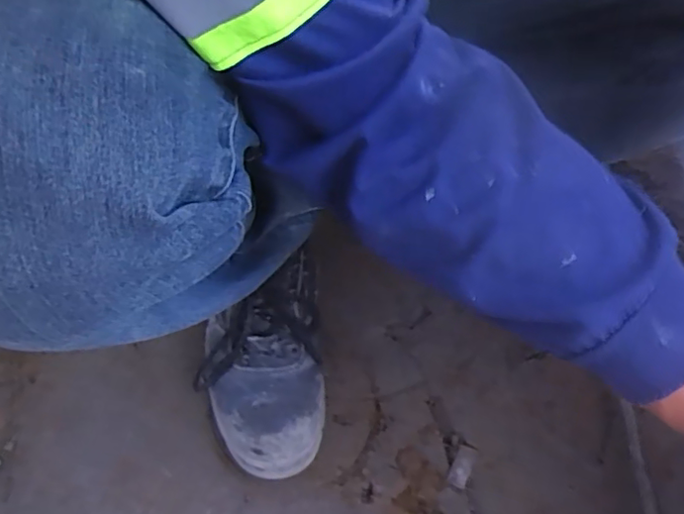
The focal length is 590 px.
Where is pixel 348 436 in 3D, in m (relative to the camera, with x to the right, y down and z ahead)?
(0.007, 0.178, 0.580)

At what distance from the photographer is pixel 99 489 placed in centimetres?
53.7

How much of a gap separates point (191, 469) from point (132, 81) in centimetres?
46.7

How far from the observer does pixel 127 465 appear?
54.9 centimetres

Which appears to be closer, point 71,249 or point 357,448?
point 71,249

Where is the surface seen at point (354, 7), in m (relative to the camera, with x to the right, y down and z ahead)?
(0.005, -0.098, 0.233)

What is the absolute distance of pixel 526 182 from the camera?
28.8 cm

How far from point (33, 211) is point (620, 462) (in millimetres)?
590

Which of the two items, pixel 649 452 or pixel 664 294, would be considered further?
pixel 649 452

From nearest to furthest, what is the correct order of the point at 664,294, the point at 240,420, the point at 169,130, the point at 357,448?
the point at 169,130
the point at 664,294
the point at 240,420
the point at 357,448

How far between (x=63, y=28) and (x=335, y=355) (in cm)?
48.4

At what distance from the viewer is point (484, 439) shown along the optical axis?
0.579 metres

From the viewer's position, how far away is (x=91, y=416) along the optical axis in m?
0.566

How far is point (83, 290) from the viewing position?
6.97 inches

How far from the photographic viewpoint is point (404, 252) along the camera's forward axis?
0.302 m

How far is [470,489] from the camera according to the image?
0.558 m

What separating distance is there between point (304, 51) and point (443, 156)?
89mm

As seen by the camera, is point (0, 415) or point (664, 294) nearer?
point (664, 294)

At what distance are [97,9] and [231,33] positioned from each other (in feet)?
0.160

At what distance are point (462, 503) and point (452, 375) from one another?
0.121m

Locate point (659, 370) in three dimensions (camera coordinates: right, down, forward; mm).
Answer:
(146, 53, 279)

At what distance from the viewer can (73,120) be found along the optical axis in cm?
15.4

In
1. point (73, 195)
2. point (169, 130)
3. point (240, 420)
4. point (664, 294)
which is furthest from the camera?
point (240, 420)
